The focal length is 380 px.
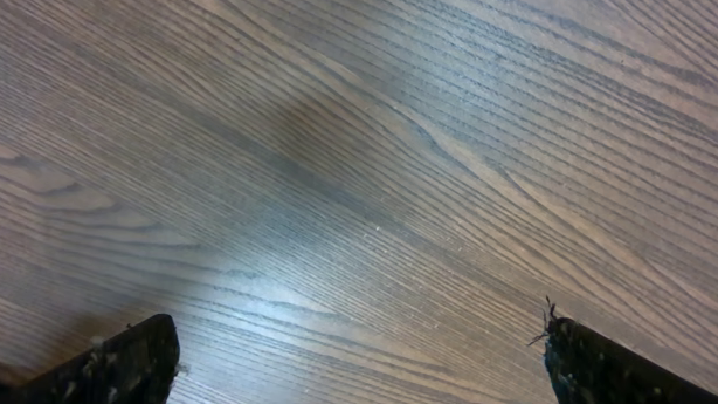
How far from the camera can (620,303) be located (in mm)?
302

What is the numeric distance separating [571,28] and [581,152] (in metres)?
0.083

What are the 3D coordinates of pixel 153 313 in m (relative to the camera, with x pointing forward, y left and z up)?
(0.306, 0.165, -0.089)

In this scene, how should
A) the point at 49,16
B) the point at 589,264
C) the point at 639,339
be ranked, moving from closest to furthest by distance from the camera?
the point at 49,16 → the point at 589,264 → the point at 639,339

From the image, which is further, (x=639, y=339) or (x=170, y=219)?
(x=639, y=339)

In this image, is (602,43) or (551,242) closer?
(602,43)

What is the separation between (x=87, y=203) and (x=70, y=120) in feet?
0.195

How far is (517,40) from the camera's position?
0.799 ft

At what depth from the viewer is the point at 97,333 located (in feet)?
1.023

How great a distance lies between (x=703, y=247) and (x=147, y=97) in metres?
0.423

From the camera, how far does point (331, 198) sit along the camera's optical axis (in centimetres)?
27.6

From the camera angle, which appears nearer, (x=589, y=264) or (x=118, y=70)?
(x=118, y=70)

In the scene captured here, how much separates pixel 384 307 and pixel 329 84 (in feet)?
0.572

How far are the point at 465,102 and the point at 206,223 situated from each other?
205 millimetres

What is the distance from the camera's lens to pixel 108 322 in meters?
0.309

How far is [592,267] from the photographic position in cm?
29.2

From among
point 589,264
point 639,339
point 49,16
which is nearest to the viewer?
point 49,16

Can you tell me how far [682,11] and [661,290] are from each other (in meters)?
0.206

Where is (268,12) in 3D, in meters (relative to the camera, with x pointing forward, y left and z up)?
(0.239, 0.057, 0.120)

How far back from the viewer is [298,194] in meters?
0.275

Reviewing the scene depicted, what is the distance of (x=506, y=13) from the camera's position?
0.239 m

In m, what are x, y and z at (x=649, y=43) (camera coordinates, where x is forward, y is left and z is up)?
(0.244, -0.191, 0.104)

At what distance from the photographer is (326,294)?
0.985 feet
